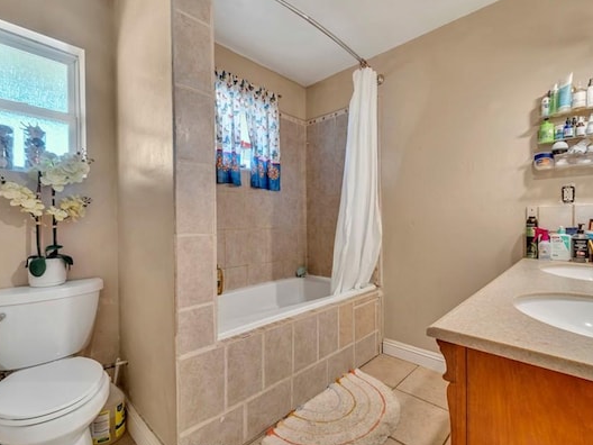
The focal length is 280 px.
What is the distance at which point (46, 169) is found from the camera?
1504 mm

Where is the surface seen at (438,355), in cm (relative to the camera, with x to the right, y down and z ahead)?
(102, 95, 190)

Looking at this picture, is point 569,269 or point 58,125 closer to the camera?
point 569,269

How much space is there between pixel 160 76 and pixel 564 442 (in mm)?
1692

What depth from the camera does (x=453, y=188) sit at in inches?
72.5

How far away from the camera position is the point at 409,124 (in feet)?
6.75

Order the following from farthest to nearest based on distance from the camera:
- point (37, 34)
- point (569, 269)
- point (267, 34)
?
point (267, 34)
point (37, 34)
point (569, 269)

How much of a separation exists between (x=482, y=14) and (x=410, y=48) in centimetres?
48

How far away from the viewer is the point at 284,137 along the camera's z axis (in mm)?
2750

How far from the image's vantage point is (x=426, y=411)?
1.52 m

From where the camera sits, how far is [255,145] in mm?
2404

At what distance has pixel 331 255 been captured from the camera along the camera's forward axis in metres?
2.72

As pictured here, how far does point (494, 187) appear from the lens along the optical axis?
5.45ft

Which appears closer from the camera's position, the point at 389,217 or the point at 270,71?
the point at 389,217

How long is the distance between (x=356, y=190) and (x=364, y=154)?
28 cm

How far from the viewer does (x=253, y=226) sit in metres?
2.51

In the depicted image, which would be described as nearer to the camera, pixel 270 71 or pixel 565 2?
pixel 565 2

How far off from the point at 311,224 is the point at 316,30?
1669 mm

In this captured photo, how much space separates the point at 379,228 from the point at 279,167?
3.55 ft

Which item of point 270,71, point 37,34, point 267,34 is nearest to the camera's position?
point 37,34

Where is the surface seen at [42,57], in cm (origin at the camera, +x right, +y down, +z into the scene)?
(-145, -94, 170)

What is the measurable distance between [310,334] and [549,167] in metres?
1.66

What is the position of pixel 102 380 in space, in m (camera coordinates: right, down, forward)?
(-0.82, 0.68, 1.25)
